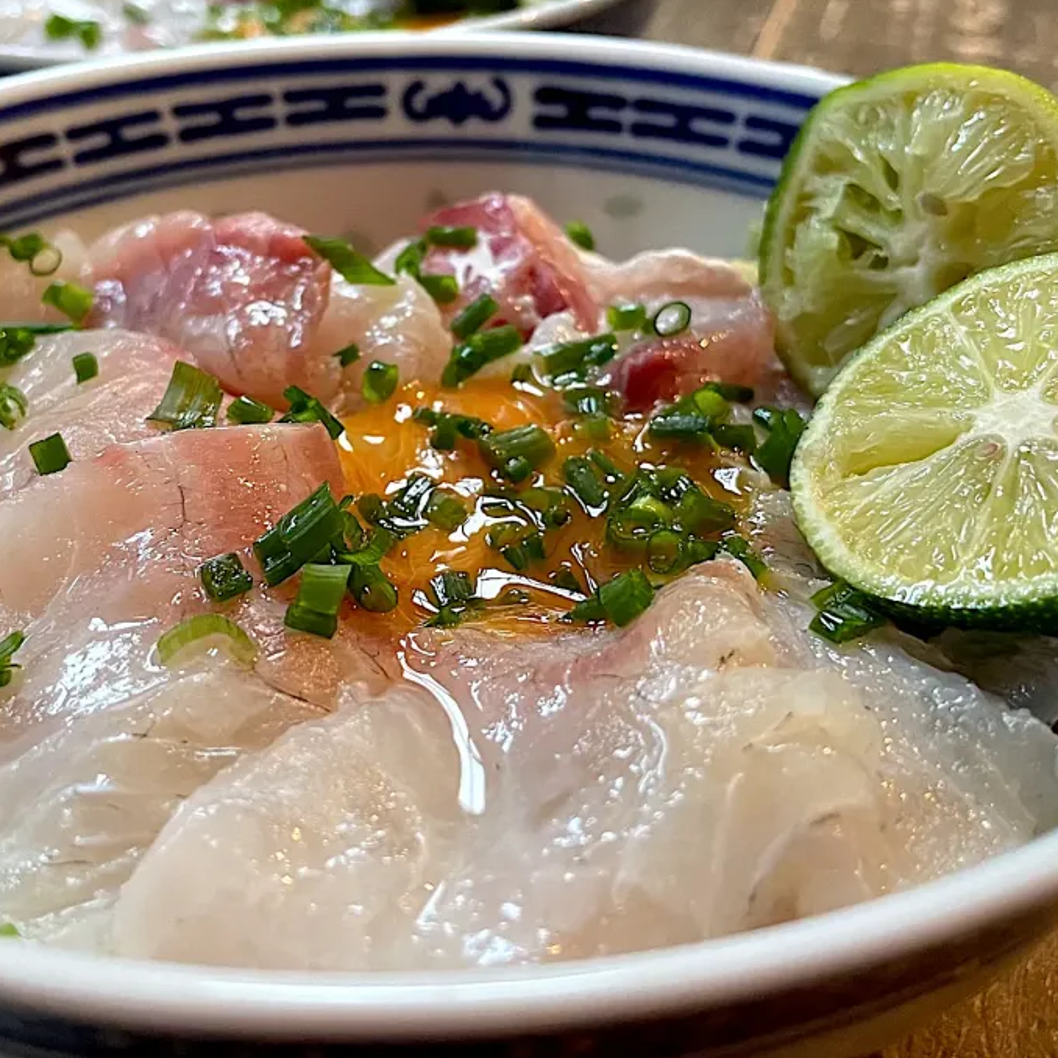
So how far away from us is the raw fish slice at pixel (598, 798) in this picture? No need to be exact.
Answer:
I'd say 15cm.
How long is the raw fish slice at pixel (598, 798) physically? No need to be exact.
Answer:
Approximately 6cm.
